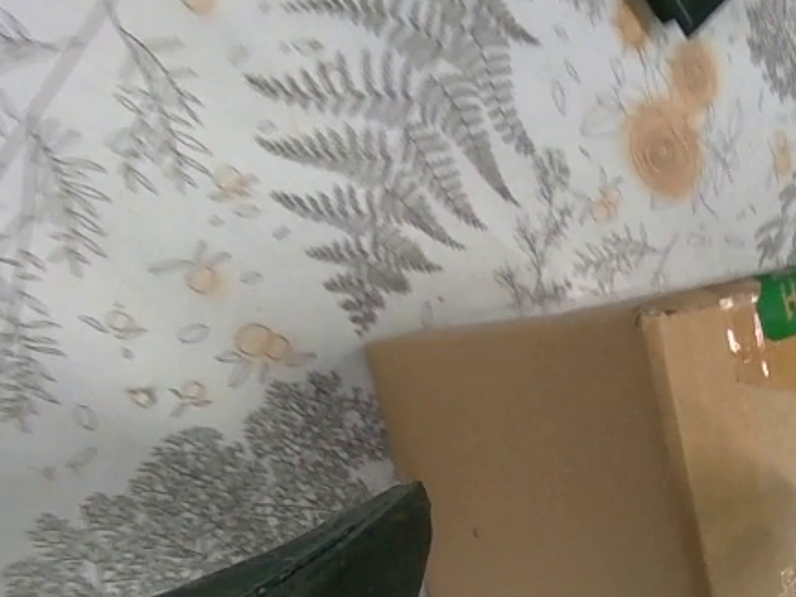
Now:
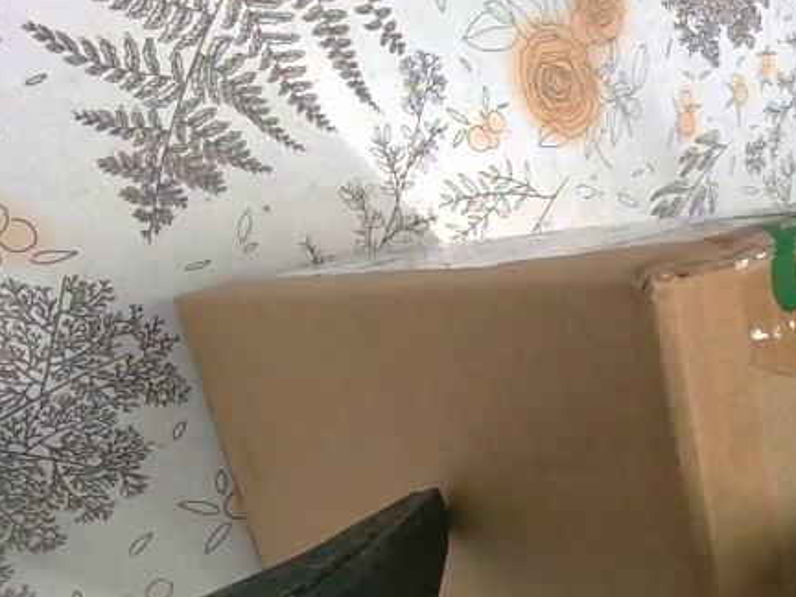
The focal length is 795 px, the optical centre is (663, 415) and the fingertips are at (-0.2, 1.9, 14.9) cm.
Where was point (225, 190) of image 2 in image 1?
[411, 290]
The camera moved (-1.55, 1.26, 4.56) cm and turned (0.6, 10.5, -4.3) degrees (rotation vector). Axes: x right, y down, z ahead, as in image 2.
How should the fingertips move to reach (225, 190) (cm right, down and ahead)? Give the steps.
In image 1: (411, 290)
Lens distortion: small
Without the rotation = (411, 290) rotated by (-0.6, -10.5, 4.3) degrees = (251, 263)
Parallax in y = 263 − 190 = 73 px
Pixels from centre = 263 − 415 = -152 px
Depth = (focal length × move down − pixels from centre × move ahead) / parallax = (795 × 1.26 − (-152) × 4.56) / 73 = (1001.7 − (-693.12)) / 73 = 1694.82 / 73 = 23.2 cm
Right of the camera = (x − centre x) × depth / focal length = (225 − 663) × 23.2 / 795 = -12.8 cm
Down from the camera = (y − centre y) × depth / focal length = (190 − 415) × 23.2 / 795 = -6.6 cm
From the fingertips = (right, down, depth) − fingertips = (-12.8, -6.6, 23.2) − (-0.2, 1.9, 14.9) = (-12.6, -8.5, 8.3) cm
Between the fingers? no
